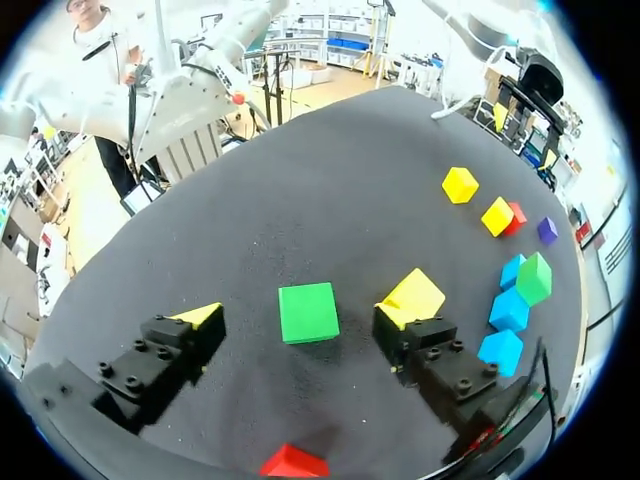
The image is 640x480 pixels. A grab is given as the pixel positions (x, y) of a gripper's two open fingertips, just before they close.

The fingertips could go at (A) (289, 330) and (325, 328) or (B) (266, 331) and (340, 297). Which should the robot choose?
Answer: B

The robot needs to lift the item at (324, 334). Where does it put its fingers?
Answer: [[265, 322], [347, 313]]

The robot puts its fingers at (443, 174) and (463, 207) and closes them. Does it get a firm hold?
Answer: Yes

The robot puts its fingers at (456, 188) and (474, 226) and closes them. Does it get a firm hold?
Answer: No

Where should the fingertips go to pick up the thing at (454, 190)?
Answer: [[431, 182], [480, 198]]

